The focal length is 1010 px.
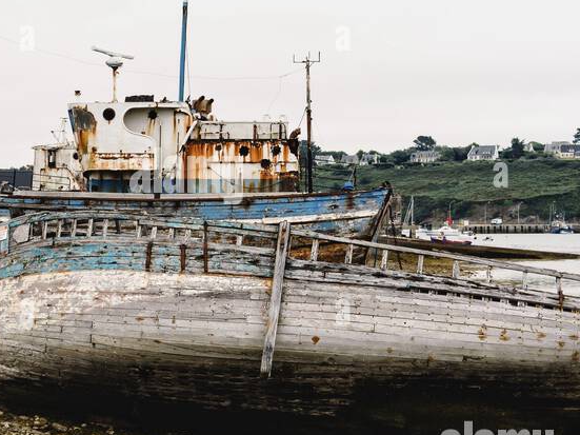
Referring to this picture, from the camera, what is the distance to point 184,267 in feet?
53.0

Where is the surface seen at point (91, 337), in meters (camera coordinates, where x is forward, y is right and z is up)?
(16.34, -3.28, -1.98)

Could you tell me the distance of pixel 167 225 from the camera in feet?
55.8

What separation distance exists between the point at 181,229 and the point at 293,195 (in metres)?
15.6

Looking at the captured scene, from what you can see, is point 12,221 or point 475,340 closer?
point 475,340

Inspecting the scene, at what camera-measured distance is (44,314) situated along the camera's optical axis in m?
16.7

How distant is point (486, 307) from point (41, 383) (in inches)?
294

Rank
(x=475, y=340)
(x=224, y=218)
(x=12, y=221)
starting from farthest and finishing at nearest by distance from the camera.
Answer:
(x=224, y=218)
(x=12, y=221)
(x=475, y=340)

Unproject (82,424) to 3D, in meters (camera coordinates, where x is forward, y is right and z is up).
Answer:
(16.43, -3.44, -3.44)

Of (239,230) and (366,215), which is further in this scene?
(366,215)

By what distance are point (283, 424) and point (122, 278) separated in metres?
3.51

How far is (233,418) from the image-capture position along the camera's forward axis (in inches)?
626

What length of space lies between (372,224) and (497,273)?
153 feet

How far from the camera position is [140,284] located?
1623 cm

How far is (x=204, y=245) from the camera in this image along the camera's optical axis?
52.9 feet

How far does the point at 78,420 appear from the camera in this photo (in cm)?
1660

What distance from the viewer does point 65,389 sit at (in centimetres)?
1666

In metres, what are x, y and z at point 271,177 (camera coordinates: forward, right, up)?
(34.85, -0.68, 1.38)

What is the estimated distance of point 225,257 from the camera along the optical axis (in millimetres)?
16006

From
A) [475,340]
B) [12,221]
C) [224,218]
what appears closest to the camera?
[475,340]

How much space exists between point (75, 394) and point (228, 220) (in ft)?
54.0

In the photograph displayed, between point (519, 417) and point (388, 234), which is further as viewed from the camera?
point (388, 234)

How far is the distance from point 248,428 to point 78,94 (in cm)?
2065
